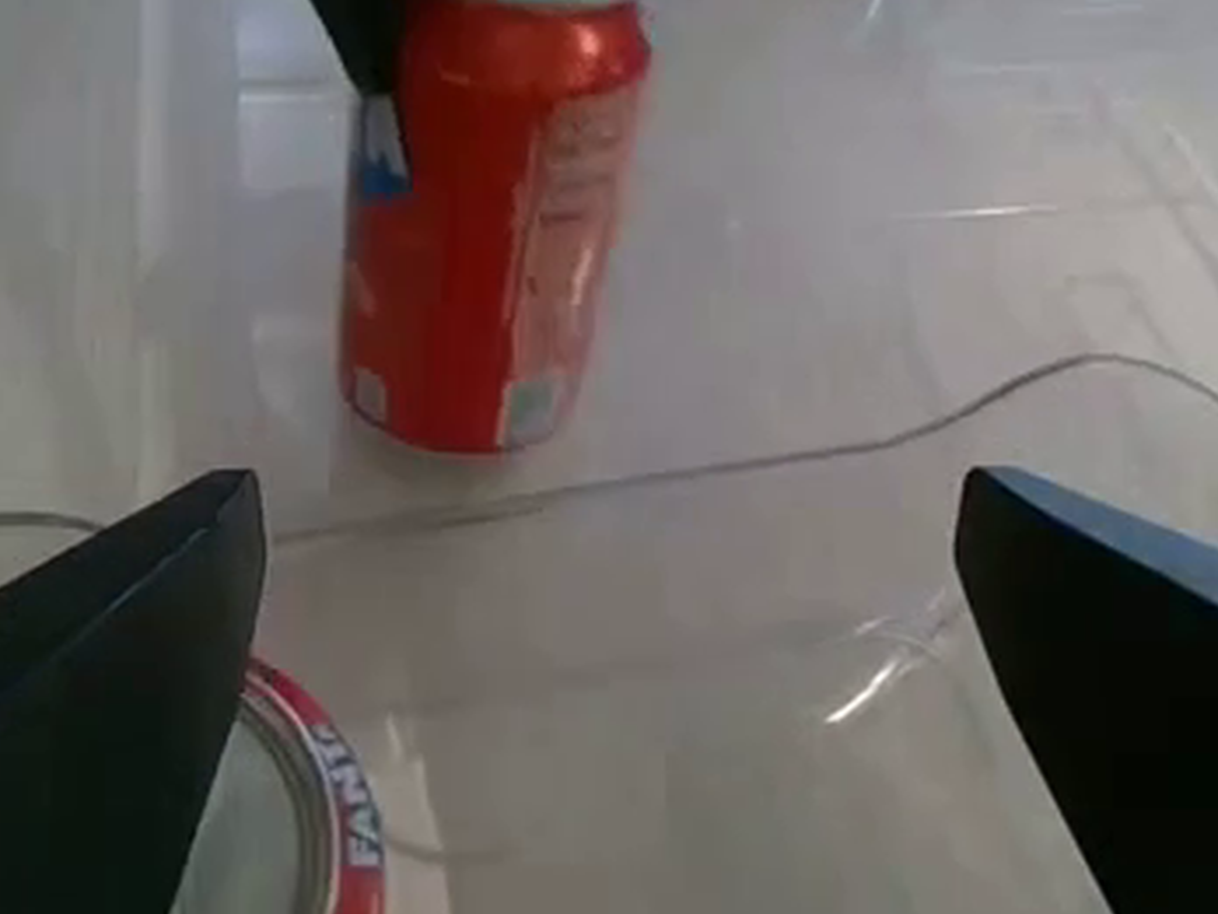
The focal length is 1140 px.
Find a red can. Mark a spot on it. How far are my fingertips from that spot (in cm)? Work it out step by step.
Where the fingertips would meet: pixel (626, 515), depth ≈ 10.9 cm
Red can: pixel (491, 148), depth ≈ 23.1 cm
Forward = object depth - fingertip depth = 23.1 - 10.9 = 12.2 cm
Right of the fingertips ≈ -1.6 cm
Down from the fingertips ≈ -5.3 cm
Straight-line distance = sqrt(forward^2 + right^2 + down^2) = sqrt(12.2^2 + (-1.6)^2 + (-5.3)^2) = 13.4 cm
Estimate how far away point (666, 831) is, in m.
0.262
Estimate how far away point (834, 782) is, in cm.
27.3
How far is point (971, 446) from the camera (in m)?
0.335
